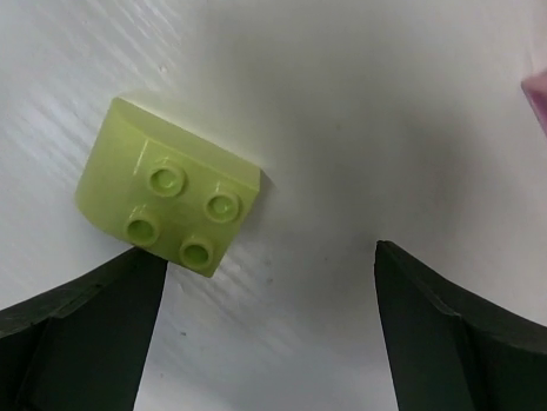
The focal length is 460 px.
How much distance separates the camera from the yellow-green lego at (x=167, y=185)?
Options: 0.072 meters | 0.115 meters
0.115 meters
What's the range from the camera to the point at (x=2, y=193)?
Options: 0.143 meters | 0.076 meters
0.143 meters
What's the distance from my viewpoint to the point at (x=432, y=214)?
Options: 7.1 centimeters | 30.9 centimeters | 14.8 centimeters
14.8 centimeters
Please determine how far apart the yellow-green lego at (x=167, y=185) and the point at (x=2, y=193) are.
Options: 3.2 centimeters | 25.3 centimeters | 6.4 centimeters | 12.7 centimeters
6.4 centimeters
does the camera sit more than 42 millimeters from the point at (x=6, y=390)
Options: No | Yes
Yes
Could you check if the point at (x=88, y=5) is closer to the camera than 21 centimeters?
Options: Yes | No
Yes
